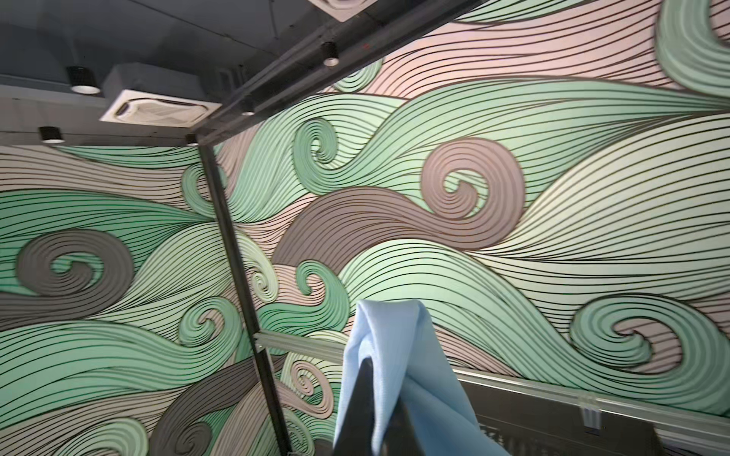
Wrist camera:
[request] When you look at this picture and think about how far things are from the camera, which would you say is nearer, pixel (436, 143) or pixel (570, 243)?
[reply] Pixel (570, 243).
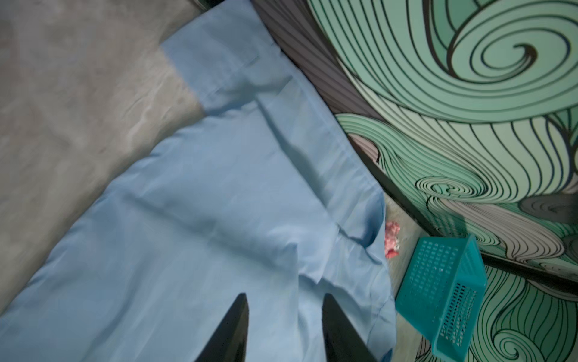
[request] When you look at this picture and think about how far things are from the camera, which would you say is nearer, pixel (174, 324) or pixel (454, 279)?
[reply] Pixel (174, 324).
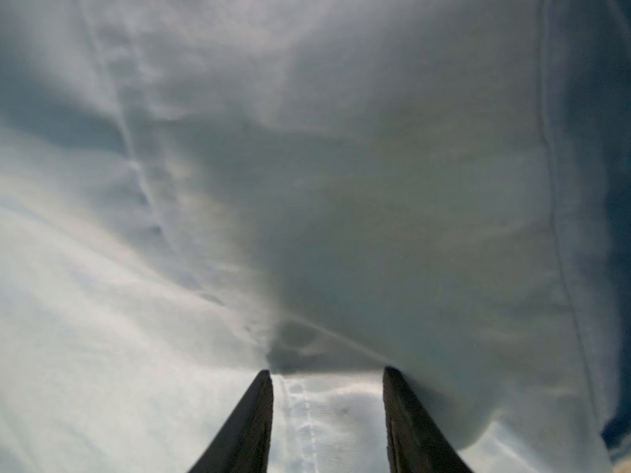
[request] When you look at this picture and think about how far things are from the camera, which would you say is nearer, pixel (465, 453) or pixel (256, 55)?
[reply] Pixel (256, 55).
